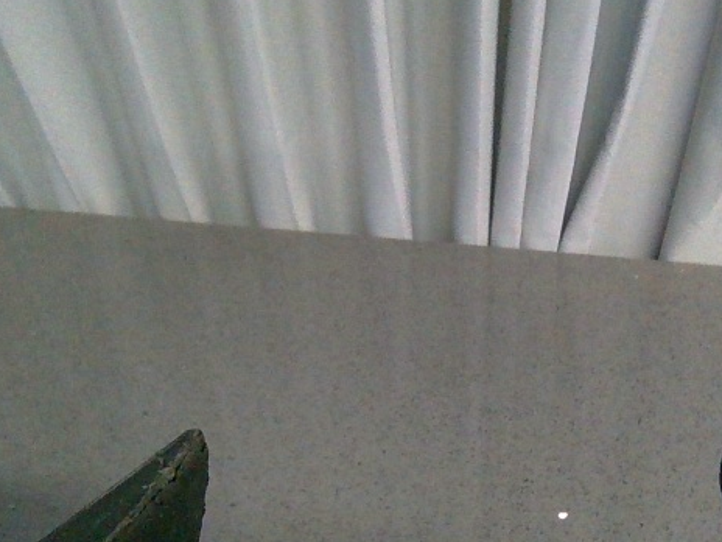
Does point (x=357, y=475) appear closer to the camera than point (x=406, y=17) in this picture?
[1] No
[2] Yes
[2]
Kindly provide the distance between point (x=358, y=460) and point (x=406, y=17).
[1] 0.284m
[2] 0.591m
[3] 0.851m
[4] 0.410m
[4]
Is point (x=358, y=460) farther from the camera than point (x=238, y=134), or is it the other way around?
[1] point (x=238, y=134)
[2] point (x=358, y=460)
[1]
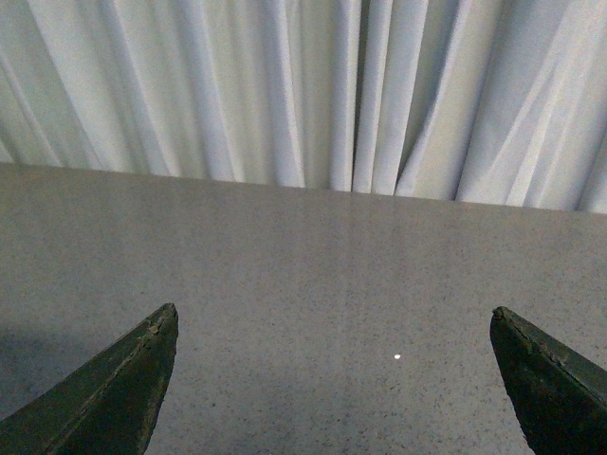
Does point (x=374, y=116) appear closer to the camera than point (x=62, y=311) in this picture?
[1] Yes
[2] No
[2]
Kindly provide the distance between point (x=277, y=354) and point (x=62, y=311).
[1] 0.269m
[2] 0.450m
[1]
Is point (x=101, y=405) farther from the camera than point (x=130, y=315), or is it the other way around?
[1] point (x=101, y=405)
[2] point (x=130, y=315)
[2]
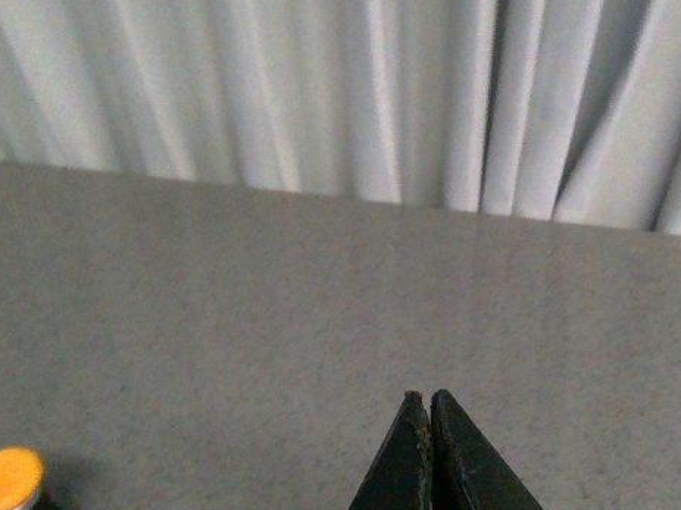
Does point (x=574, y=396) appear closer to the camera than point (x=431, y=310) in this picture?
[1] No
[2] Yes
[2]
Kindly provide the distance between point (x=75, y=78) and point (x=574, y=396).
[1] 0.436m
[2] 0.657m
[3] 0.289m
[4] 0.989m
[2]
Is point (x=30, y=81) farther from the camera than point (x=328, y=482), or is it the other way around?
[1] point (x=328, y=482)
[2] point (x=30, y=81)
[2]
